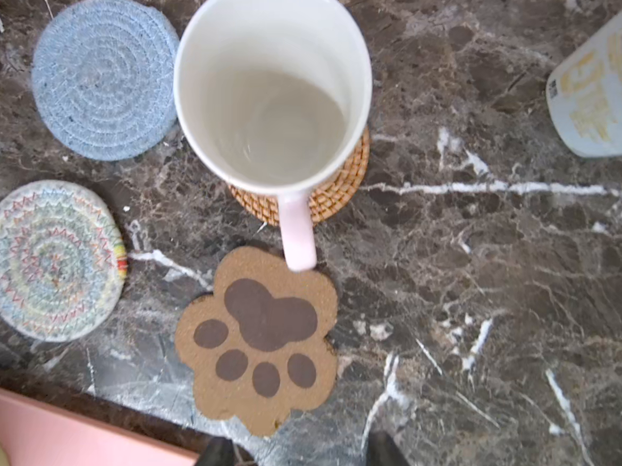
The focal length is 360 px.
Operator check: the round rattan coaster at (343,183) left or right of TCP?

Right

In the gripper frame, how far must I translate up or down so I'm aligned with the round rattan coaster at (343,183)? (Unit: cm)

Up: 1.6 centimetres

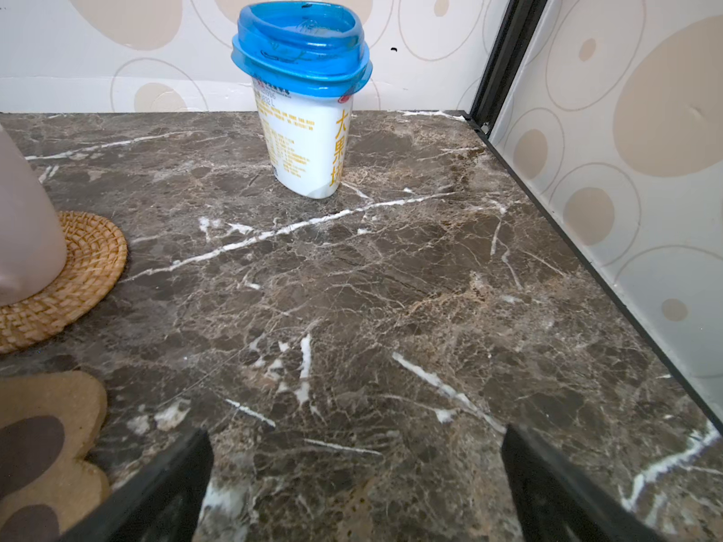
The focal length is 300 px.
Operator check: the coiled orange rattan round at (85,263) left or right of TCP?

Left

